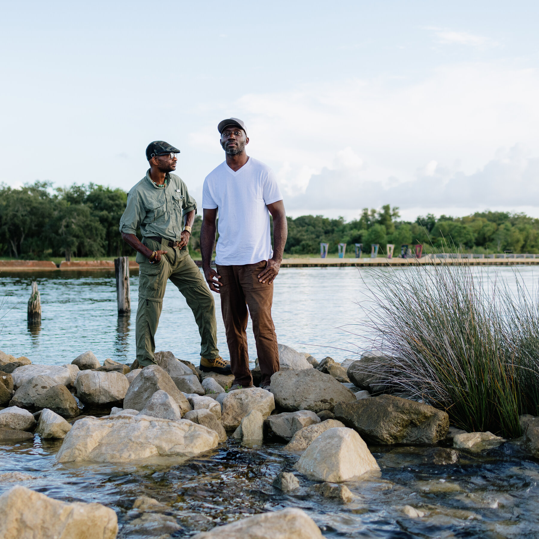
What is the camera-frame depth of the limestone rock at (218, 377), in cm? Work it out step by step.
Opposite edges: (201, 378), (233, 382)
Real span parallel to the image plane ≈ 32.4 cm
Apparent span = √((233 - 201)² + (382 - 378)²) = 32 px
Focal length ≈ 550 px
Depth = focal length · real span / apparent span = 550 · 32.4 / 32 = 556.9 cm
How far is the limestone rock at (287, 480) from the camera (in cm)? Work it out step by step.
Opposite edges: (272, 483), (299, 483)
Real span parallel to the image plane ≈ 14.7 cm
Apparent span = 299 - 272 = 27 px
Depth = focal length · real span / apparent span = 550 · 14.7 / 27 = 299.4 cm
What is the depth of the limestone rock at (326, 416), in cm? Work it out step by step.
Opposite edges: (318, 416), (333, 413)
Real span parallel to the image plane ≈ 12.3 cm
Apparent span = √((333 - 318)² + (416 - 413)²) = 15 px
Depth = focal length · real span / apparent span = 550 · 12.3 / 15 = 451.0 cm
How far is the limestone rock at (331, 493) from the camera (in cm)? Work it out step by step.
Opposite edges: (310, 487), (352, 498)
Real span parallel to the image plane ≈ 23.2 cm
Apparent span = √((352 - 310)² + (498 - 487)²) = 43 px
Depth = focal length · real span / apparent span = 550 · 23.2 / 43 = 296.7 cm
